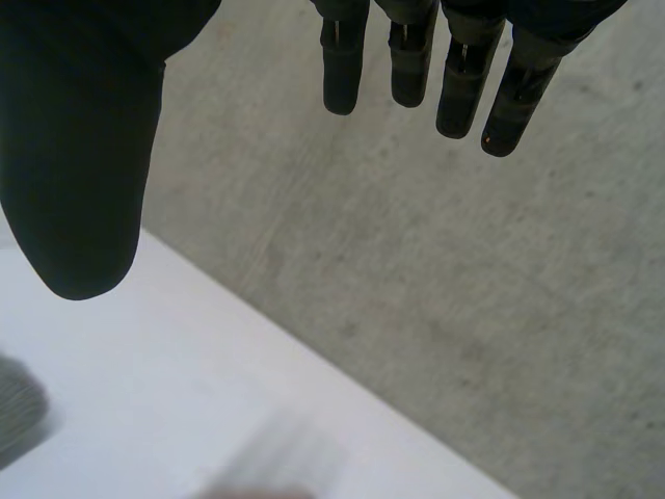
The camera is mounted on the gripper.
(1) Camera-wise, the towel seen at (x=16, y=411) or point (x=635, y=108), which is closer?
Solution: towel seen at (x=16, y=411)
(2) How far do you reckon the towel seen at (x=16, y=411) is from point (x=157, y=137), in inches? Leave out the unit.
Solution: 21.8
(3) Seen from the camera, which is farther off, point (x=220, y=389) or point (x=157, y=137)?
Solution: point (x=157, y=137)
